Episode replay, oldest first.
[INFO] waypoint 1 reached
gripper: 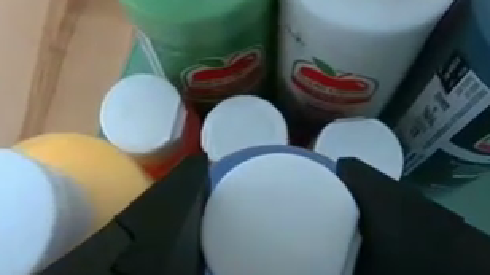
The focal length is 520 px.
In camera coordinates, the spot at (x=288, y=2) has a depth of 0.139 m.
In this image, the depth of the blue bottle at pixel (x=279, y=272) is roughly 0.085 m.
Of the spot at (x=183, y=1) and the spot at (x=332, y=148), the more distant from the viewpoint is the spot at (x=332, y=148).
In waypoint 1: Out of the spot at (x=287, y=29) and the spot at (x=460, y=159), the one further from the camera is the spot at (x=460, y=159).
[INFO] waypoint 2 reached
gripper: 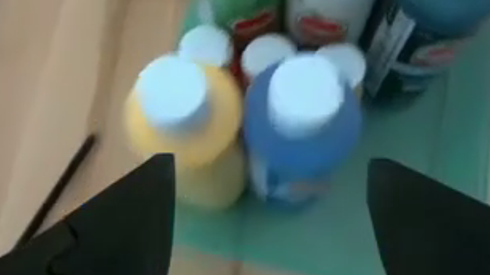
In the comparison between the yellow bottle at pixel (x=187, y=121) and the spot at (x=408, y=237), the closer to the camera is the spot at (x=408, y=237).
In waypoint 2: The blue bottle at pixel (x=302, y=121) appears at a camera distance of 0.187 m.
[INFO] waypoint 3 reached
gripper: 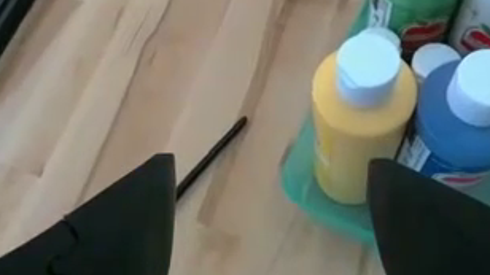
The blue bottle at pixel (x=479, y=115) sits 0.218 m from the camera.
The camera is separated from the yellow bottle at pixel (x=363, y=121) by 0.243 m.
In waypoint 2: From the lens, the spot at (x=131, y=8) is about 0.382 m away.
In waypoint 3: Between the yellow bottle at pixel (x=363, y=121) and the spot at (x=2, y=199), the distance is 0.299 m.
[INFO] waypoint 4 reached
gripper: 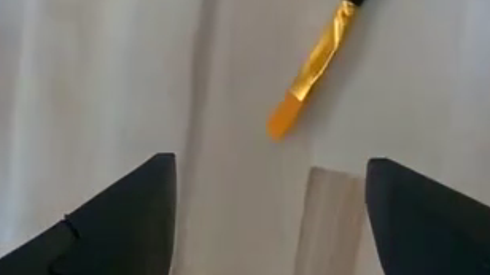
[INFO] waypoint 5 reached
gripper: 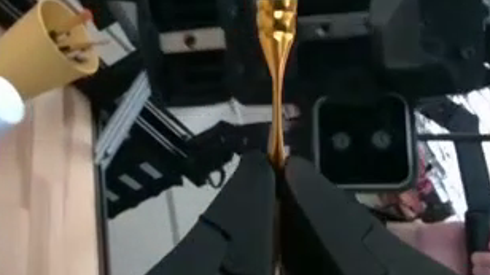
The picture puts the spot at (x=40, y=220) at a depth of 0.485 m.
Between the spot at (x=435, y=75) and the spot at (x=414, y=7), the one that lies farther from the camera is the spot at (x=435, y=75).
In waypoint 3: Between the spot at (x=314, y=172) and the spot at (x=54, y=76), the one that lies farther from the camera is the spot at (x=54, y=76).
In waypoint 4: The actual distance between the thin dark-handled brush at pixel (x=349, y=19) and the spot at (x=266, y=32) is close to 0.031 m.
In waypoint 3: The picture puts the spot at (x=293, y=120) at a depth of 0.395 m.
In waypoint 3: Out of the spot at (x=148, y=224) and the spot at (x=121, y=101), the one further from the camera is the spot at (x=121, y=101).
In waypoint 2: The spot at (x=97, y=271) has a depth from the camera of 0.063 m.
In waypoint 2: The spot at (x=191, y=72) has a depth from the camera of 0.191 m.
